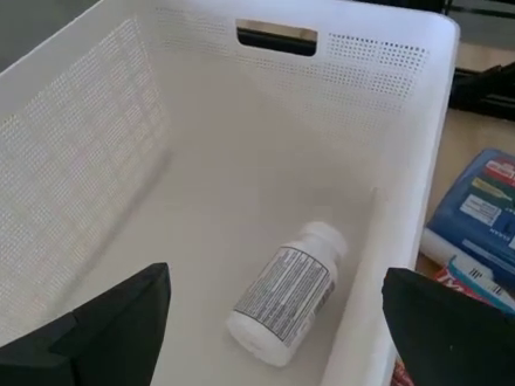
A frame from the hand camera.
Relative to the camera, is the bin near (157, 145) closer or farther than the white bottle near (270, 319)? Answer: farther
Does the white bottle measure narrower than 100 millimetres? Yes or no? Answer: yes
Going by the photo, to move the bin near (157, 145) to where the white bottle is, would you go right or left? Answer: right
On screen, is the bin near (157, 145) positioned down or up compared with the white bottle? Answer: up
